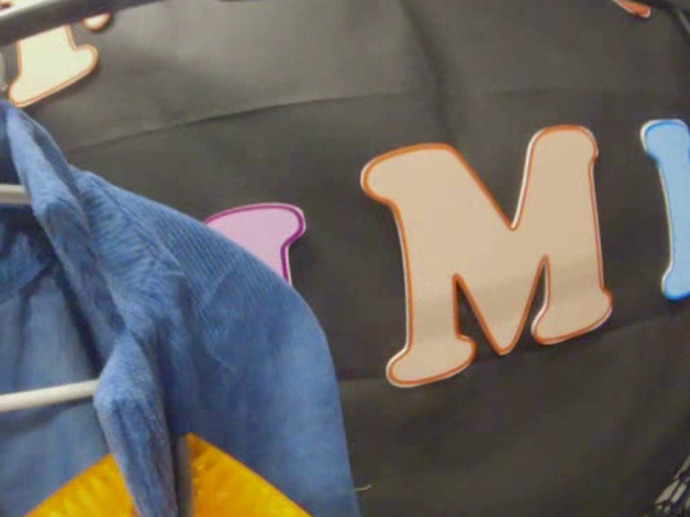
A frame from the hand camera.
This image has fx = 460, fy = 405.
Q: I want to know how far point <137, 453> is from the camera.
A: around 93 mm
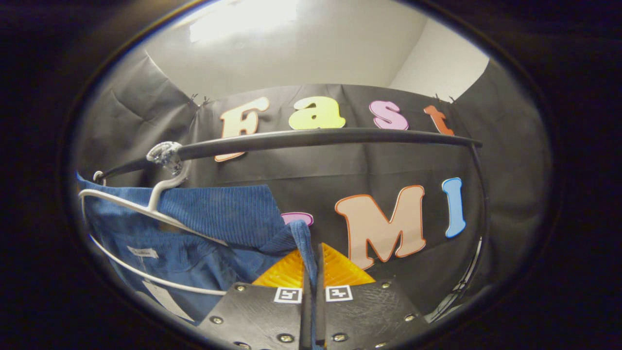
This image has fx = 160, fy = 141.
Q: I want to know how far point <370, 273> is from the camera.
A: around 402 mm
